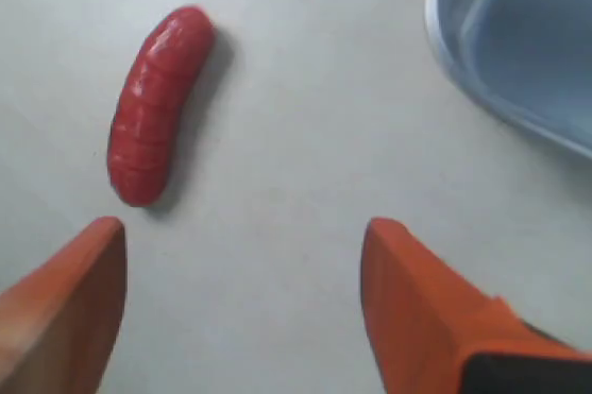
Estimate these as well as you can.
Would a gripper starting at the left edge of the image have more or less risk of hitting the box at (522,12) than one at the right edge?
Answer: less
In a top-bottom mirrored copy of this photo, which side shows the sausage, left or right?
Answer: left
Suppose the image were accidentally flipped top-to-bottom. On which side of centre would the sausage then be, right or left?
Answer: left
